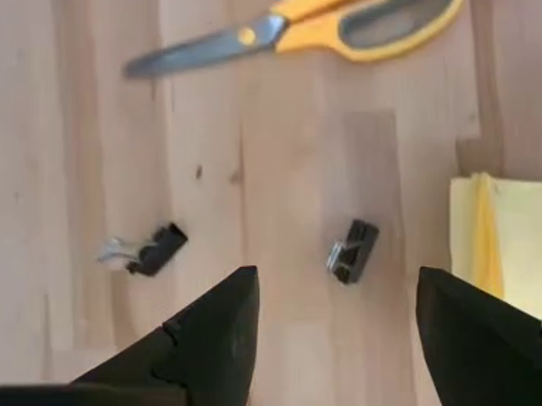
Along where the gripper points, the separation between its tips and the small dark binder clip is 14 cm.
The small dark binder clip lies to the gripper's right.
